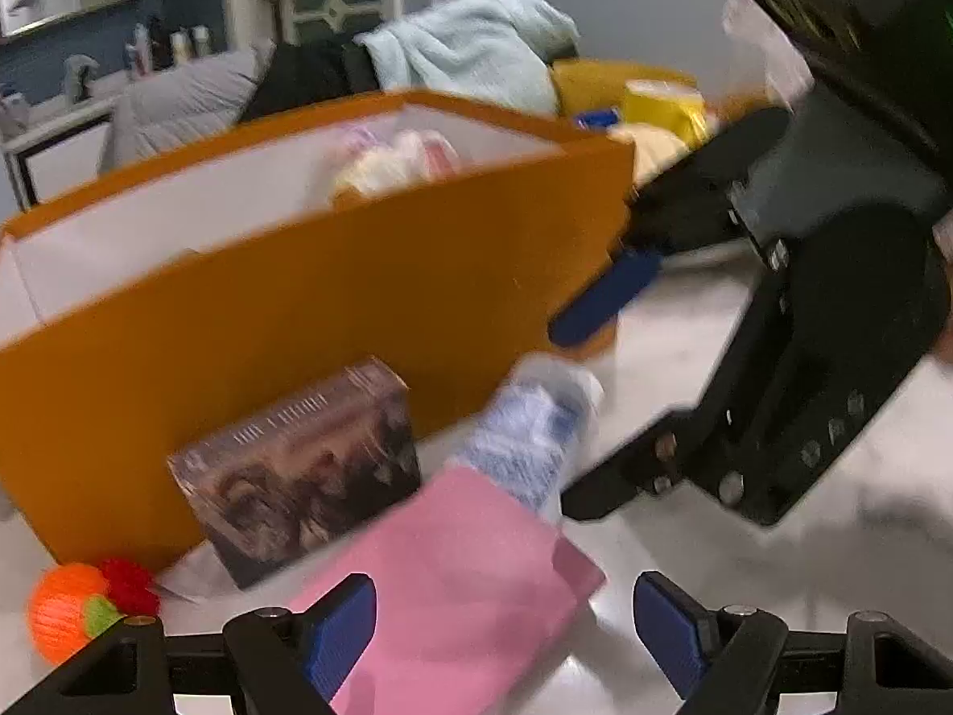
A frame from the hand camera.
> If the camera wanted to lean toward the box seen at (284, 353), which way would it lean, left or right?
left
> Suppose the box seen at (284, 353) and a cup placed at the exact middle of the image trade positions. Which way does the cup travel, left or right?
left
